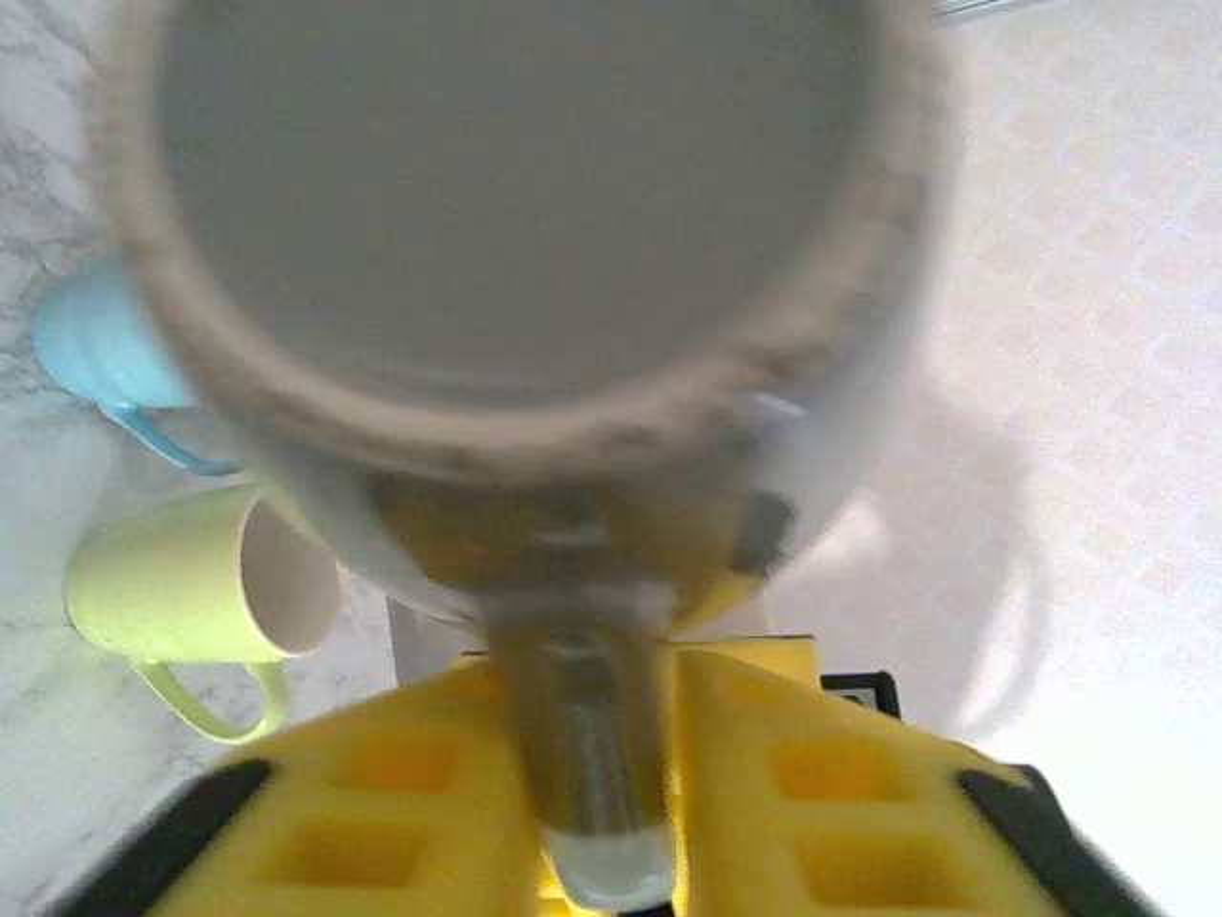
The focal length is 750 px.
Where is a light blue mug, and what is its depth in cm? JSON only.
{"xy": [86, 344], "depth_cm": 33.2}
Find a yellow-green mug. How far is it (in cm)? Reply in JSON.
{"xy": [191, 593], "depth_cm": 31.4}
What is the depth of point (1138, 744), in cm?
56.4
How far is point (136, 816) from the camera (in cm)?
35.8
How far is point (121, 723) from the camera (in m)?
0.358
